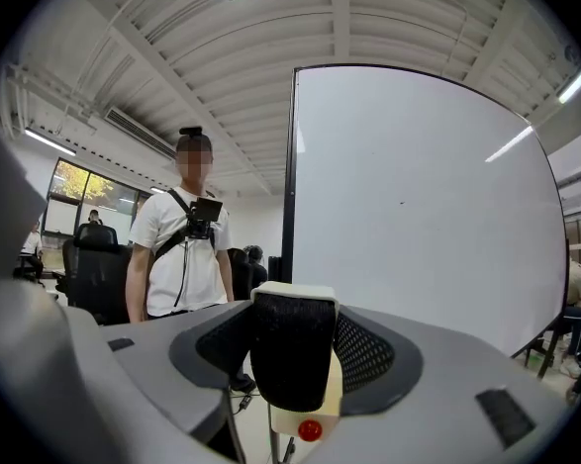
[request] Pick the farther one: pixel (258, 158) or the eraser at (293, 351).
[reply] pixel (258, 158)
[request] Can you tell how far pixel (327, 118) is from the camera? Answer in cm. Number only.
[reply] 27.2
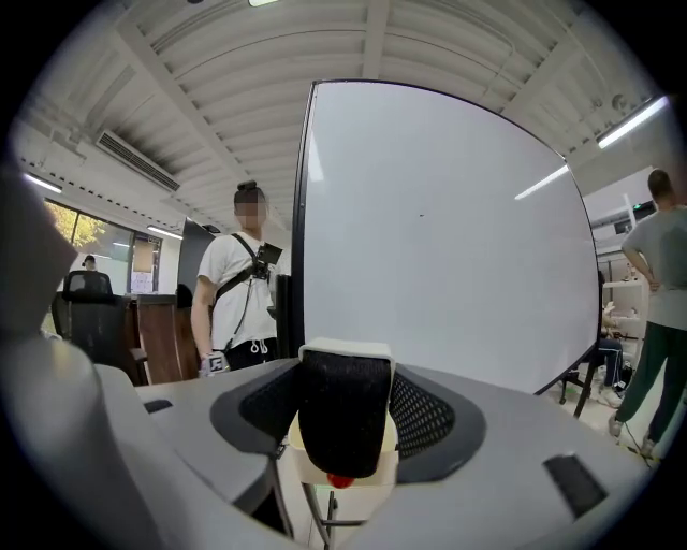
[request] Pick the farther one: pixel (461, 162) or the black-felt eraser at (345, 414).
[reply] pixel (461, 162)
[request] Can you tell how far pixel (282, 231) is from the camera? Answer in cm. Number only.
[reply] 341.2
